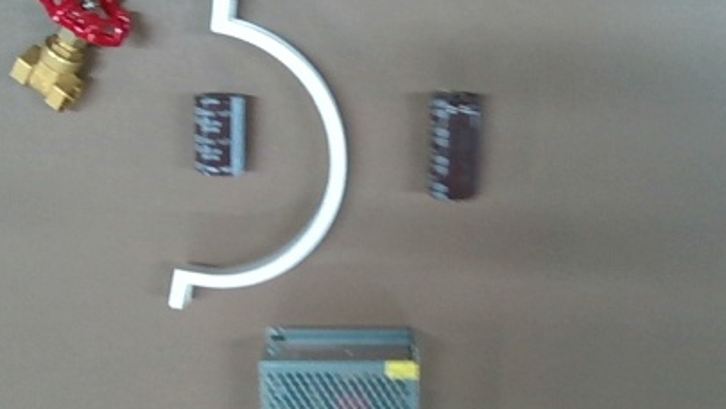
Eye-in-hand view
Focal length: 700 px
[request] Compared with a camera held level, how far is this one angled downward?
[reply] approx. 75°
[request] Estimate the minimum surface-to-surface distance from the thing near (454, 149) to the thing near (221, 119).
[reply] approx. 107 mm
